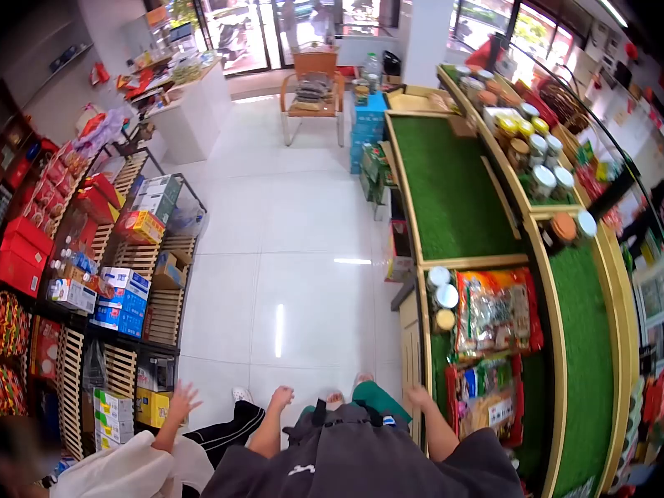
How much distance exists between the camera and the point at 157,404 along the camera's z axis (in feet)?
3.36

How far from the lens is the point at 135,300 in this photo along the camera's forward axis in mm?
1061

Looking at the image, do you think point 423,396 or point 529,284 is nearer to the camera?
point 423,396

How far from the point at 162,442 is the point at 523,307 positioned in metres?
1.37

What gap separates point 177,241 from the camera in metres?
1.88

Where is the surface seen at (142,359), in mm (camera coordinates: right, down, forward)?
(-1222, 699, 1195)

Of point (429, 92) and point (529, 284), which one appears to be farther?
point (429, 92)

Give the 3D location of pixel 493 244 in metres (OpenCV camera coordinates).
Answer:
(0.929, -0.038, 1.253)

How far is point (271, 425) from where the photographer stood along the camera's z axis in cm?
50.0

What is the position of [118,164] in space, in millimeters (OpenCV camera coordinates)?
(-1525, -640, 1286)

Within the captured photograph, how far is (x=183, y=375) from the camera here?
1.42 m

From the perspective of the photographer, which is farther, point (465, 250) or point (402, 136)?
point (402, 136)

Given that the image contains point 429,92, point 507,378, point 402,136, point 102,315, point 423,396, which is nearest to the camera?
point 423,396

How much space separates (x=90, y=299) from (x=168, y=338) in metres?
0.77

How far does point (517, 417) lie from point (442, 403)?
35.3 centimetres

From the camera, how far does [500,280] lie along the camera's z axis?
0.92 meters

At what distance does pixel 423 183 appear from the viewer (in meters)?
1.26

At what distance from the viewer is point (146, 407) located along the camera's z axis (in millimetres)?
1005

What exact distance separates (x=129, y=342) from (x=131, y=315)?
17.6 cm

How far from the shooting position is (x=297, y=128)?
2531mm

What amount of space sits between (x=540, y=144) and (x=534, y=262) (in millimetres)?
454

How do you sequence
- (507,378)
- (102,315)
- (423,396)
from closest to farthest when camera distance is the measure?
(423,396), (507,378), (102,315)

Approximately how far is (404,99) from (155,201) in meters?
2.02
